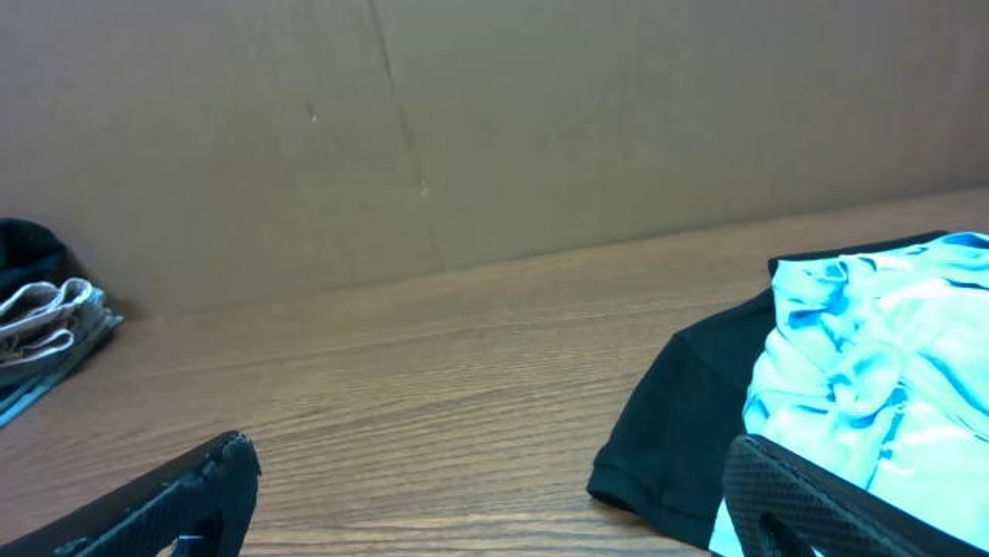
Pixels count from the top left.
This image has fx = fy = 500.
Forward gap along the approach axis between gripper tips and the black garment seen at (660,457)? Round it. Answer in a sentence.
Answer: For the fingertips to be even with the black garment seen at (660,457), the arm must advance 16 cm.
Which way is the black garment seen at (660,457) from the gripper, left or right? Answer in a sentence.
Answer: Measured against the claw, the black garment seen at (660,457) lies right.
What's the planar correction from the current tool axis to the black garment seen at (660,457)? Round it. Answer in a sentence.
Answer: The sideways and vertical offset from the gripper's axis to the black garment seen at (660,457) is 10 cm right and 16 cm down.
